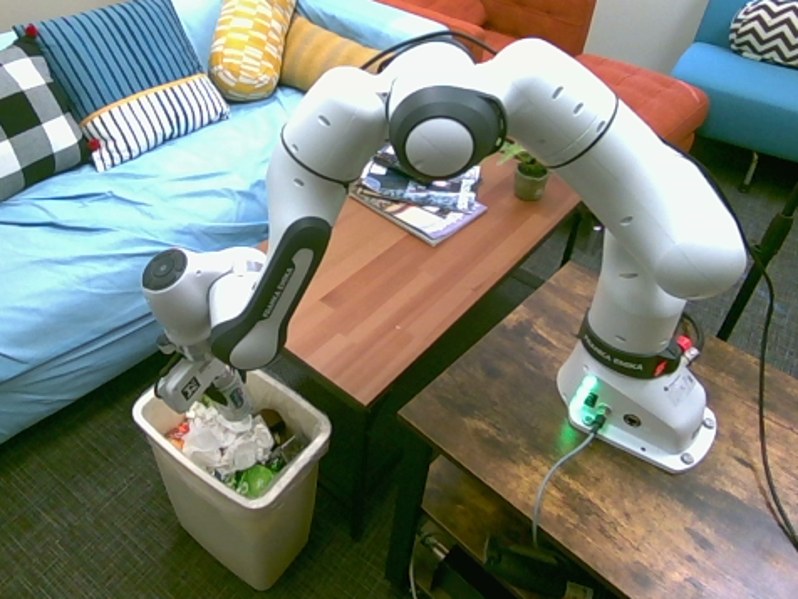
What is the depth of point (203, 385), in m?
1.041
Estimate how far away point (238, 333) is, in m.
0.852
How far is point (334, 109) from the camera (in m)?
0.756
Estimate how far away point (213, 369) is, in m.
1.048
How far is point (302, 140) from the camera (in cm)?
78.3
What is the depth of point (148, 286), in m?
0.896
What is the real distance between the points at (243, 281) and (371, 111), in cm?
30.3
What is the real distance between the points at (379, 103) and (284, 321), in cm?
30.7
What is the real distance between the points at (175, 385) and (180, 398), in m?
0.032
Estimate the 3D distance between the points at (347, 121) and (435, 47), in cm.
13.2
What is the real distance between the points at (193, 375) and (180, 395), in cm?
3.5
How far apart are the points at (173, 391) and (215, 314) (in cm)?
17.4
